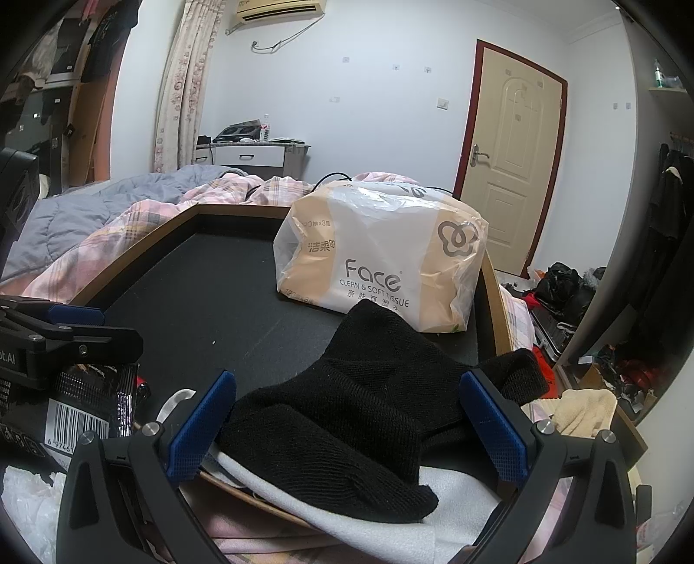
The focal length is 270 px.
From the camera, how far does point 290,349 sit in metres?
0.15

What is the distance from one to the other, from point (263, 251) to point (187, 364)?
13.1 centimetres

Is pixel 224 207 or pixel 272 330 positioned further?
pixel 224 207

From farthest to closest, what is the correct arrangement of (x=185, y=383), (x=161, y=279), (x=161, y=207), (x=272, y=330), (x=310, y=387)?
1. (x=161, y=207)
2. (x=161, y=279)
3. (x=272, y=330)
4. (x=185, y=383)
5. (x=310, y=387)

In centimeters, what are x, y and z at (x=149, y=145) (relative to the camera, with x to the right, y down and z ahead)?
(-123.7, -93.5, 114.1)

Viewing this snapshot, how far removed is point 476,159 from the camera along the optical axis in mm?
1672

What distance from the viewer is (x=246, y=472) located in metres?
0.08

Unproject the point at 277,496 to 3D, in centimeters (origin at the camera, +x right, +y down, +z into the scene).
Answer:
(-2.4, 7.1, 7.0)

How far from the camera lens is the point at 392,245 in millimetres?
152

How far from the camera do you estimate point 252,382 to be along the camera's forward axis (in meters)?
0.13

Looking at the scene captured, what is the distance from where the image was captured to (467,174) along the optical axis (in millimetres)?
1748

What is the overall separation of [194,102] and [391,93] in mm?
1422

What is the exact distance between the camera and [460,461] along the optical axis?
0.283 feet

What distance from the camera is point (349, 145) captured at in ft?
5.87

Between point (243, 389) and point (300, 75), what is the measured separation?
2233mm

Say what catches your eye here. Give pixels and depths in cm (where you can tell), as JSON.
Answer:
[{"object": "cream door", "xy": [507, 160], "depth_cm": 161.0}, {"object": "floral curtain", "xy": [182, 87]}, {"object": "air conditioner", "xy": [277, 11]}]

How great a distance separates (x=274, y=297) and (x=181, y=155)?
6.067ft

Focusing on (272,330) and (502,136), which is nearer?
(272,330)
